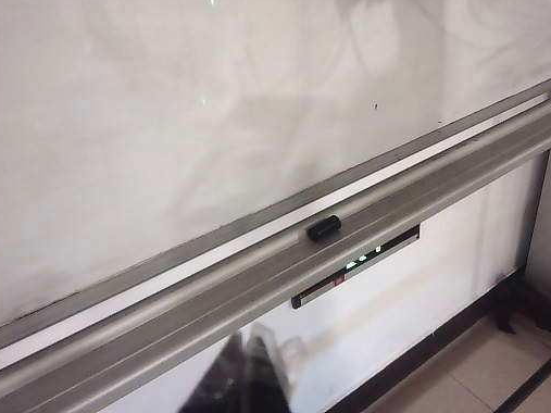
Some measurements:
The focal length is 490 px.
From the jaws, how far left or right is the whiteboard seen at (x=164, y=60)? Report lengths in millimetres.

Looks like 81 mm to the left.

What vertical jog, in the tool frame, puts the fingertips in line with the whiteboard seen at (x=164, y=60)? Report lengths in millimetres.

It's 30 mm down in the gripper's frame.

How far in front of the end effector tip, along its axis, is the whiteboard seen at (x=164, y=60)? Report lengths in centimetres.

The whiteboard seen at (x=164, y=60) is 26.5 cm ahead.

